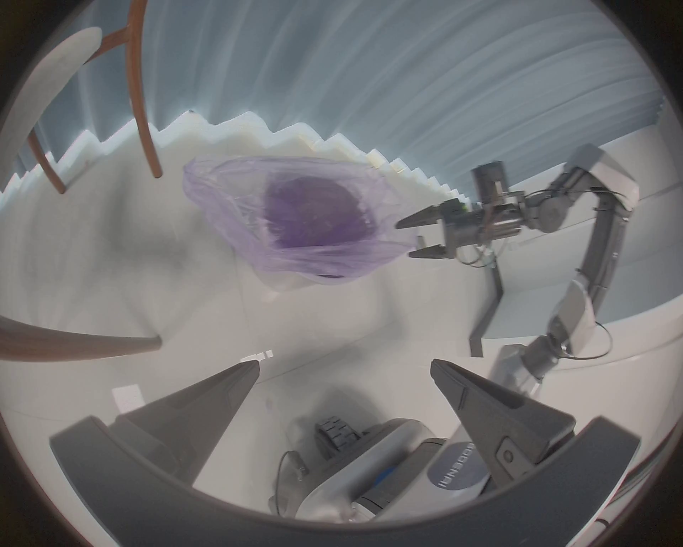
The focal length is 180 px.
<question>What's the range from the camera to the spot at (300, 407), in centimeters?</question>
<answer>Approximately 40.6 cm</answer>
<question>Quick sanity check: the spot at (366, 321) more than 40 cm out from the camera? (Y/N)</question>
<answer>Y</answer>
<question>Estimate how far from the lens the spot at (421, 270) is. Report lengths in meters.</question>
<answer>Approximately 0.825 m</answer>
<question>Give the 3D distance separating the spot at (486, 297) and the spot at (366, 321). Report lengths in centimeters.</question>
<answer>Approximately 140.1 cm</answer>
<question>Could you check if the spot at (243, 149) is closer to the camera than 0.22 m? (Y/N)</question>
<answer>N</answer>
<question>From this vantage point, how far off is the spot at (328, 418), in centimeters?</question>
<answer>Approximately 43.5 cm</answer>
